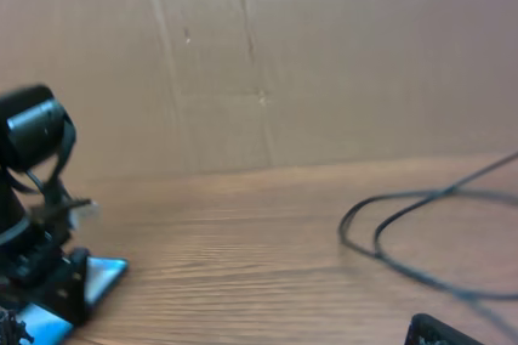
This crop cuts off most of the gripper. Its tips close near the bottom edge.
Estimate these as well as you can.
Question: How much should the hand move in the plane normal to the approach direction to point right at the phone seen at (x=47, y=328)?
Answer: 16.4 centimetres to the left; 20.9 centimetres down

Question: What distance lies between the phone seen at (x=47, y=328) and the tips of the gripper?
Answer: ~34.1 centimetres

